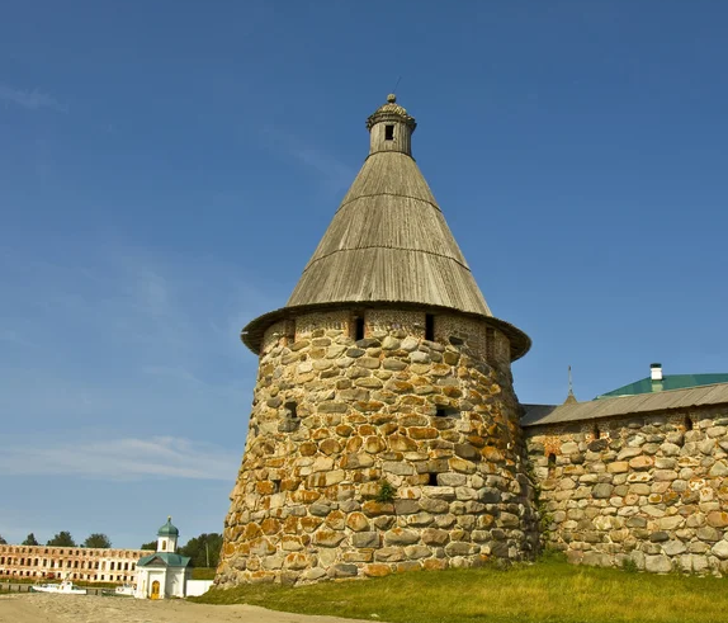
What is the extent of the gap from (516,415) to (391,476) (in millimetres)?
3541

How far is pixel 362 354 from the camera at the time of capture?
45.3 ft

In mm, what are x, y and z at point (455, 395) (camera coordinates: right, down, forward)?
(1527, 1390, 13878)

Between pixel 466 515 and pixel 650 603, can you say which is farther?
pixel 466 515

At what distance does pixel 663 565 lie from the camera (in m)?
13.2

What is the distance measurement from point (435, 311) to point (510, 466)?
296cm

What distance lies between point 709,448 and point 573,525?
2765mm

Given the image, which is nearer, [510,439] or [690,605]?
[690,605]

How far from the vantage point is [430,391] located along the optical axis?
44.9 ft

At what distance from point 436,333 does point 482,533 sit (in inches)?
133

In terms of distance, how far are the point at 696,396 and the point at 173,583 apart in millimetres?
26869

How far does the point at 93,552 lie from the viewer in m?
74.2

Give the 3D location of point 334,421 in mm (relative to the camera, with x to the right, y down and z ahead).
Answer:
(-479, 1775, 13458)

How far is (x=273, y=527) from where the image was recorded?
13379mm

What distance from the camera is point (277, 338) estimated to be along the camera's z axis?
15.0 m

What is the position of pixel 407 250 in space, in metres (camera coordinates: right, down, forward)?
(0.80, -1.11, 15.23)

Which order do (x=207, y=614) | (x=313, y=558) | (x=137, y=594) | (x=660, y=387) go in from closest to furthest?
(x=207, y=614), (x=313, y=558), (x=660, y=387), (x=137, y=594)

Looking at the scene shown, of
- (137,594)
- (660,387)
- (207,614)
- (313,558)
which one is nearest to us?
(207,614)

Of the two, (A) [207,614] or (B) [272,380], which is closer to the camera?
(A) [207,614]

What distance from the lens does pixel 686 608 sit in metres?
9.90

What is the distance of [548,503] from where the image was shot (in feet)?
49.3

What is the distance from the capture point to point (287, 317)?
14.9 metres

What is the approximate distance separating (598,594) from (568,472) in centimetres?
448
